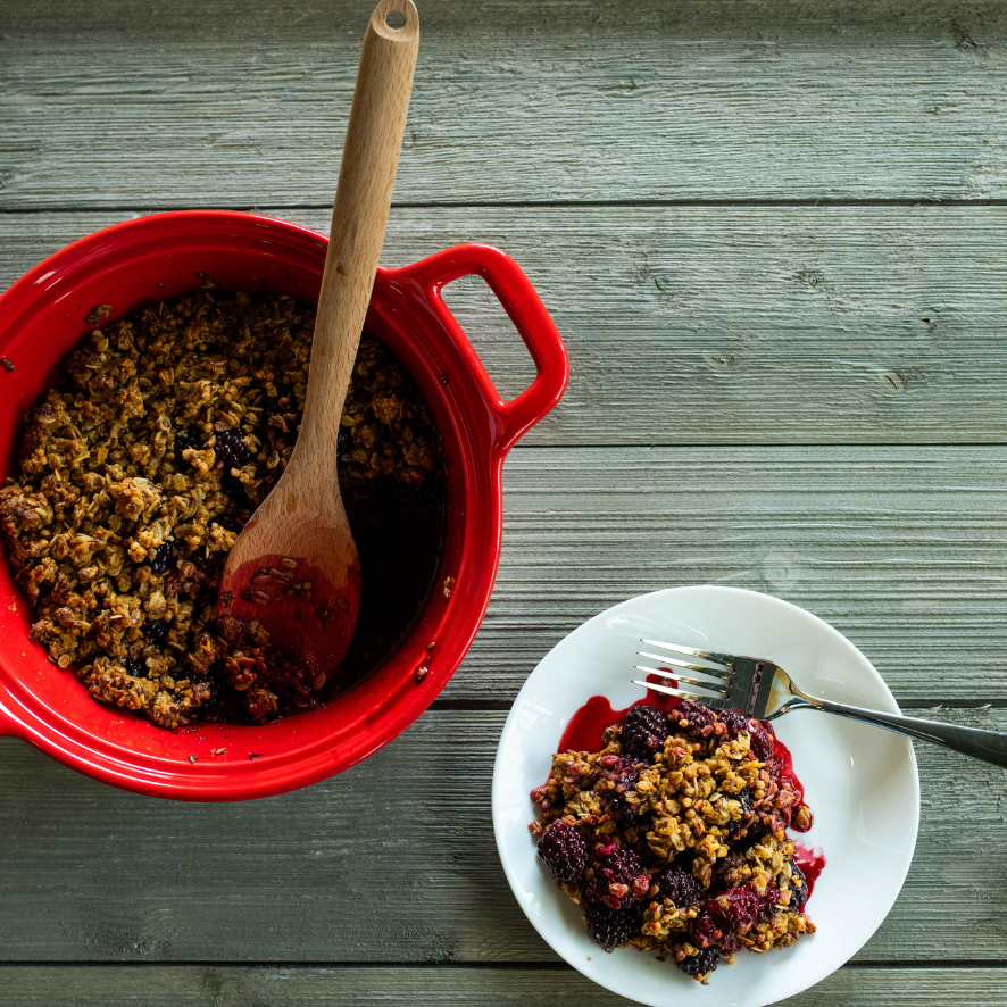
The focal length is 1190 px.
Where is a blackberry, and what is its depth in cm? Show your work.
Position in the image: (742, 907)
Opposite edges: (697, 917), (776, 900)
Size in the image = sqrt((776 - 697)^2 + (917 - 900)^2) = 81 px
True size ≈ 3.4 cm
Depth = focal length * true size / size in the image = 1190 * 3.4 / 81 = 50.0 cm
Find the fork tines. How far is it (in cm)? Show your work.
Position in the image: (682, 680)
Opposite edges: (635, 665), (730, 682)
Size in the image = sqrt((730 - 635)^2 + (682 - 665)^2) = 97 px
True size ≈ 4.2 cm
Depth = focal length * true size / size in the image = 1190 * 4.2 / 97 = 51.5 cm
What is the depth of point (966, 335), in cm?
57.7
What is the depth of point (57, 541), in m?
0.490
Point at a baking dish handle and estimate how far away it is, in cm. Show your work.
Position in the image: (522, 319)
Opposite edges: (458, 247), (544, 415)
Size in the image = sqrt((544 - 458)^2 + (415 - 247)^2) = 189 px
True size ≈ 7.5 cm
Depth = focal length * true size / size in the image = 1190 * 7.5 / 189 = 47.2 cm
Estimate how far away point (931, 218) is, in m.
0.576
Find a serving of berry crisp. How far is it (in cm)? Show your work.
Position in the image: (680, 837)
Opposite edges: (559, 752), (814, 930)
Size in the image = sqrt((814 - 559)^2 + (930 - 752)^2) = 311 px
True size ≈ 13.1 cm
Depth = focal length * true size / size in the image = 1190 * 13.1 / 311 = 50.1 cm
